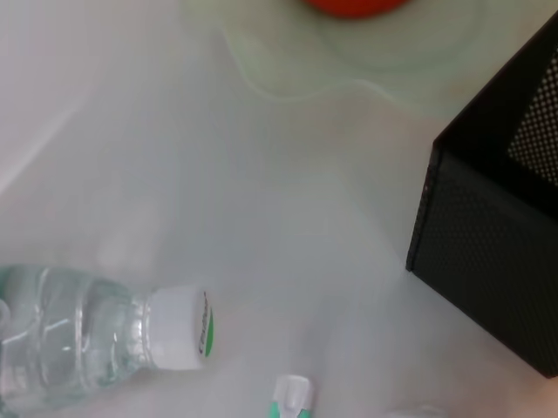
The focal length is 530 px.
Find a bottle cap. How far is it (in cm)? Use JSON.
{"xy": [180, 302], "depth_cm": 23.8}
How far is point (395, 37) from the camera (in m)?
0.283
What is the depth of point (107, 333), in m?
0.237
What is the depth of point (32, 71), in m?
0.308
